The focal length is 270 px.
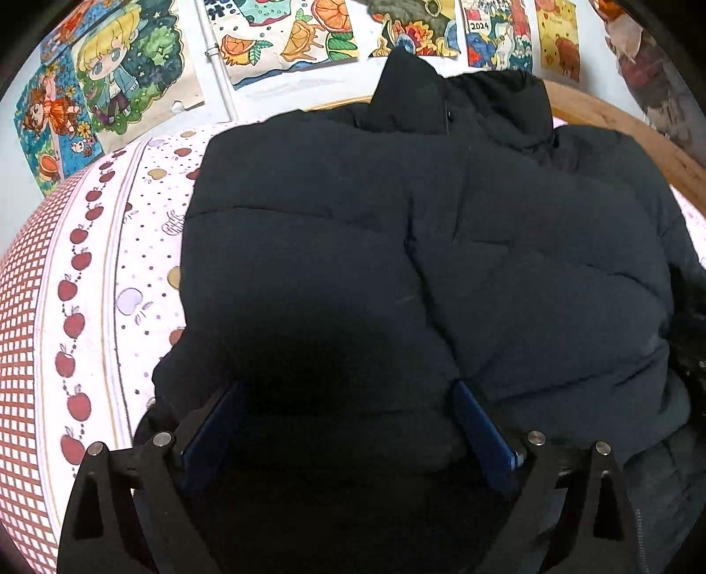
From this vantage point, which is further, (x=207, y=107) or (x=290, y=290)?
(x=207, y=107)

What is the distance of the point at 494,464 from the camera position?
67mm

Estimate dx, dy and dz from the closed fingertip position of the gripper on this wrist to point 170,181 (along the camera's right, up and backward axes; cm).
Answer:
(-14.6, 13.7, -3.9)

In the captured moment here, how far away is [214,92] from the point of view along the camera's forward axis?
35.0 centimetres

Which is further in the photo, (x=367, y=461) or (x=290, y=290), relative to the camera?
(x=290, y=290)

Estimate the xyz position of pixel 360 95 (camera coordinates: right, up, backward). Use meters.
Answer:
(0.024, 0.433, -0.434)

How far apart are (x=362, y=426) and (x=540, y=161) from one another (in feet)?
0.971

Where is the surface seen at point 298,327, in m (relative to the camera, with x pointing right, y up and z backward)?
(-0.020, -0.008, -0.106)

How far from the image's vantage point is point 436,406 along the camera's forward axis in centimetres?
10.0

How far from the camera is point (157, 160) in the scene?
17.7 centimetres

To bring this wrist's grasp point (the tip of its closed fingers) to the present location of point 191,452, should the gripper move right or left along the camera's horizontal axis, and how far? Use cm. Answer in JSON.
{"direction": "left", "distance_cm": 4.7}

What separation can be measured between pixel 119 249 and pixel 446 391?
0.210 metres

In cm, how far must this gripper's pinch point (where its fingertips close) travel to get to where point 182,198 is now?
17.7

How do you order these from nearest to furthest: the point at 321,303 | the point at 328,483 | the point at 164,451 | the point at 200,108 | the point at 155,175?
the point at 164,451 → the point at 328,483 → the point at 321,303 → the point at 155,175 → the point at 200,108

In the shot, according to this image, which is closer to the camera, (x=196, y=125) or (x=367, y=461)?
(x=367, y=461)

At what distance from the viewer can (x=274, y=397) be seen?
10.2cm

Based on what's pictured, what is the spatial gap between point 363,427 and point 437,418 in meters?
0.029

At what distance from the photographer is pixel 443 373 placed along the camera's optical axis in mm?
104

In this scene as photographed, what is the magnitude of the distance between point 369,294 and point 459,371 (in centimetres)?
5.0

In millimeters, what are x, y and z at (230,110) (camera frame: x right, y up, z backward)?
(-232, 381, -390)

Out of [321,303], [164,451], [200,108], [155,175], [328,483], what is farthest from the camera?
[200,108]

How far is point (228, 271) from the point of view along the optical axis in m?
0.116

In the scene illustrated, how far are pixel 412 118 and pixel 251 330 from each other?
0.227 meters

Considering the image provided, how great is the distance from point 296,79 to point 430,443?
58.5cm

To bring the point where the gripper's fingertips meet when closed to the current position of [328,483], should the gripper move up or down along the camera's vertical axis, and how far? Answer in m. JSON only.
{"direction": "down", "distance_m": 0.030}

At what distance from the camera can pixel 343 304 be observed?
0.353 ft

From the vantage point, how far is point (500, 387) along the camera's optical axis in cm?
9.9
